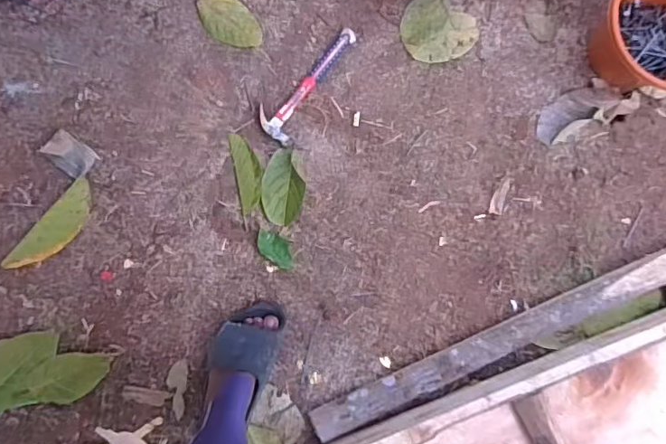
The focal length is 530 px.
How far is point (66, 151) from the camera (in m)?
1.004
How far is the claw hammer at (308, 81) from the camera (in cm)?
107.1
